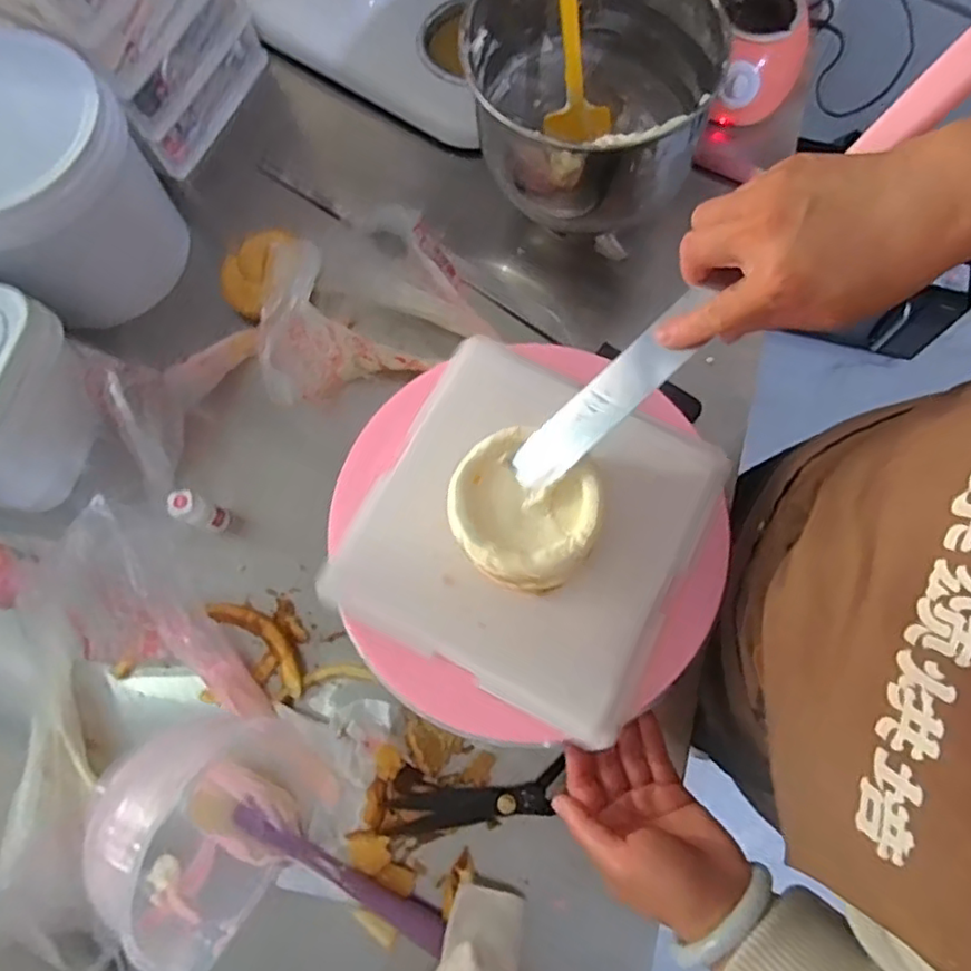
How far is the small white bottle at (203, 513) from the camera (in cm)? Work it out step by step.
Endpoints: (167, 495), (229, 528)
True size ≈ 6.1 cm
Apparent size = √((229 − 167)² + (528 − 495)²) = 70 px
Focal length ≈ 700 px
Distance = focal length × true size / apparent size = 700 × 6.1 / 70 = 61.0 cm
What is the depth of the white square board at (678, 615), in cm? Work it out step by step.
Endpoints: (527, 346), (527, 746)
True size ≈ 28.6 cm
Apparent size = 746 − 346 = 400 px
Distance = focal length × true size / apparent size = 700 × 28.6 / 400 = 50.0 cm
